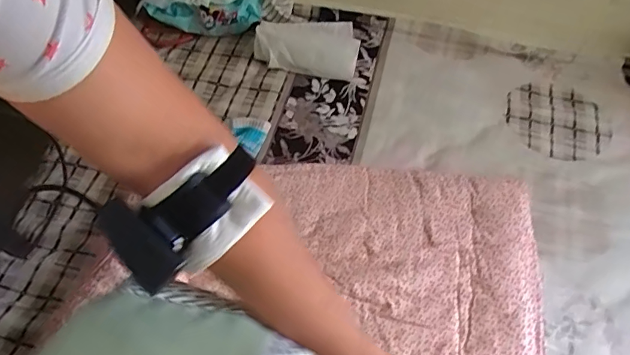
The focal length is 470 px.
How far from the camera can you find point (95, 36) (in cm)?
26.6

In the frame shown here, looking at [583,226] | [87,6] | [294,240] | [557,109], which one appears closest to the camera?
[87,6]

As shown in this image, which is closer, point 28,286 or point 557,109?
point 28,286

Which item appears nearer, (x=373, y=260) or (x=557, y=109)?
(x=373, y=260)

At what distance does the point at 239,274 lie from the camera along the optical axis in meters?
0.357

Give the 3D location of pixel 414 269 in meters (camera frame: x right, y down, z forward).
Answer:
(0.144, 0.133, 0.678)

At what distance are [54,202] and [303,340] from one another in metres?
0.550

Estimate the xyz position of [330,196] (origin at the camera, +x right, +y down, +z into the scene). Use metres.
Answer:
(0.025, 0.031, 0.738)

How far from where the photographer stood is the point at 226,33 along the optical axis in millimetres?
912

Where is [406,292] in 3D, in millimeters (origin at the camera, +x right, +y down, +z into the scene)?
(130, 164, 665)

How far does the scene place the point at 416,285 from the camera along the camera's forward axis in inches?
26.36

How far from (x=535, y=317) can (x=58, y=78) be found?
2.140 ft

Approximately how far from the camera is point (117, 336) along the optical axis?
0.324 m

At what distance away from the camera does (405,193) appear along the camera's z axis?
74.4 centimetres

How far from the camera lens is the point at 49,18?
24.4cm

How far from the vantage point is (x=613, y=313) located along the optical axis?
0.674 meters

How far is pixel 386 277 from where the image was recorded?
0.670 meters

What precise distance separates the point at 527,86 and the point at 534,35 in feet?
0.299

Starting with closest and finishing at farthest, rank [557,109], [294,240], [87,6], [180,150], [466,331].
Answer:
[87,6] → [180,150] → [294,240] → [466,331] → [557,109]

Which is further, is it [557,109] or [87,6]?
[557,109]

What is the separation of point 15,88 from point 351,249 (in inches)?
19.93

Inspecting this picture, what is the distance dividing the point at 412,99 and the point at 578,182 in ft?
1.025

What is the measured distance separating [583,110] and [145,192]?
2.640 ft
